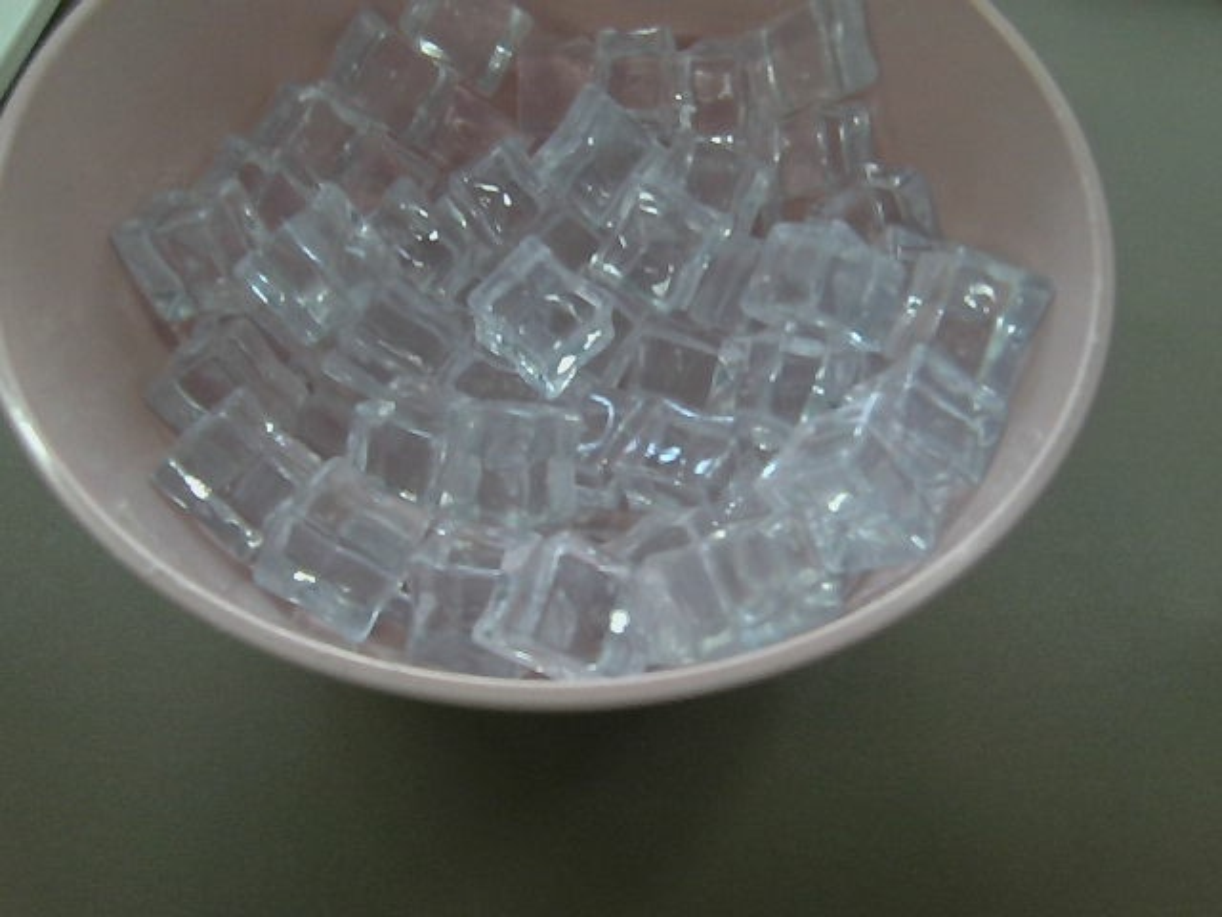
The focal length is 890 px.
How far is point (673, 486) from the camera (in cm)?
18.9
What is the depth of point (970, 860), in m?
0.20
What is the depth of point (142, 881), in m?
0.19
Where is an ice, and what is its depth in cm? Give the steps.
Location: (337, 553)
Opposite edges: (279, 508), (400, 586)
Size in the image = √((400 − 279)² + (586 − 508)²) = 144 px
True size ≈ 2.7 cm
Distance = focal length × true size ÷ size in the image = 890 × 2.7 ÷ 144 = 16.7 cm
